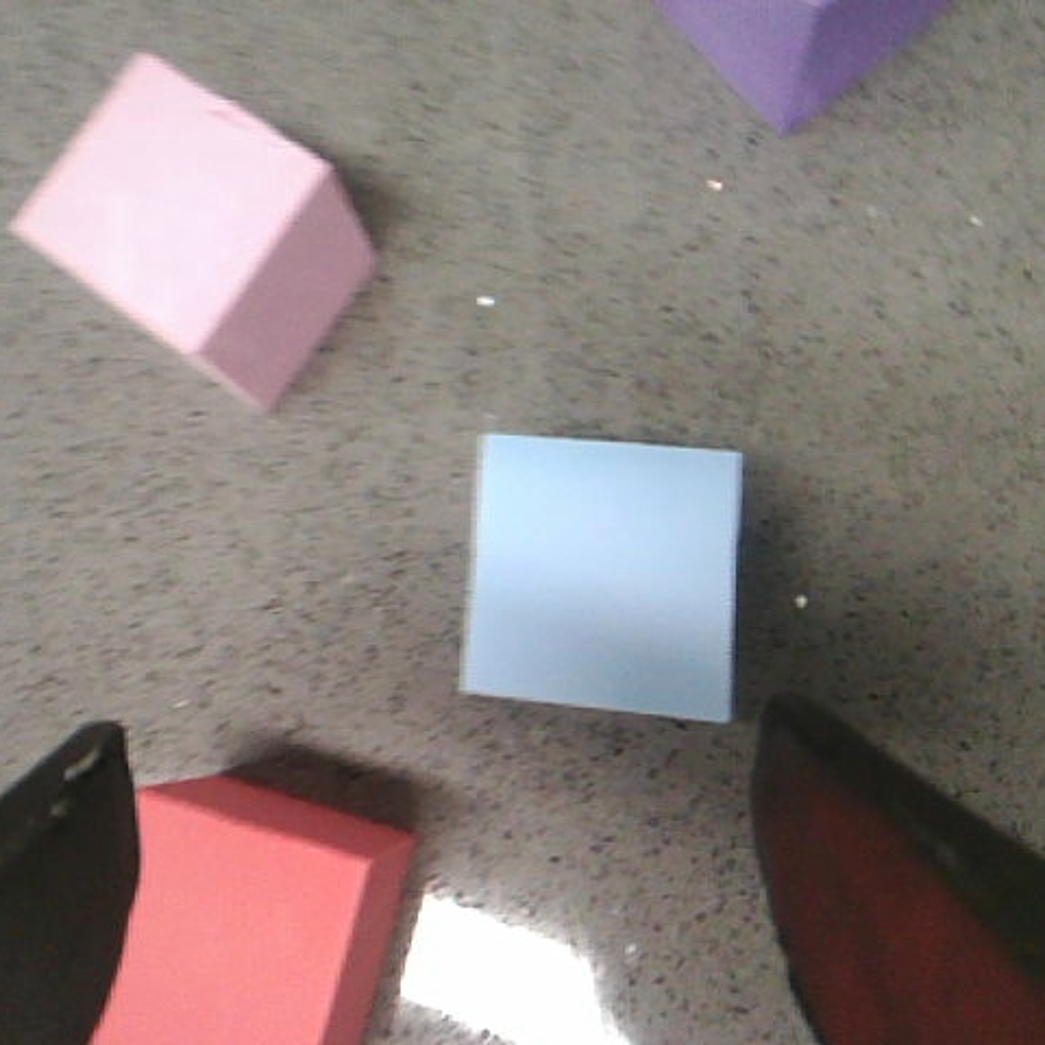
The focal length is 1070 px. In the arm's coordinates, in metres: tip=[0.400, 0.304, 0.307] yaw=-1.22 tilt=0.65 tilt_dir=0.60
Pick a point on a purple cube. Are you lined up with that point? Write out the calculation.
Purple cube: pixel (793, 55)
Going straight down, the gripper lands at: (587, 788)
Offset right in the image ~ 0.067 m
Offset up in the image ~ 0.182 m
Image right, in the arm's axes = (cos(yaw), sin(yaw)) = (cos(-1.22), sin(-1.22)) = (0.344, -0.939)
Image up, in the arm's axes = (-sin(yaw), cos(yaw)) = (0.939, 0.344)
Move = offset right * image right + offset up * image up = 0.067 * (0.344, -0.939) + 0.182 * (0.939, 0.344) = (0.194, 0.000) m
Goal = tip + move = (0.400, 0.304) + (0.194, 0.000) = (0.594, 0.304) m
Distance to move = sqrt(0.194**2 + 0.000**2) = 0.194 m
Lined up (within 0.02 m)? 0.194 >= 0.02, so no
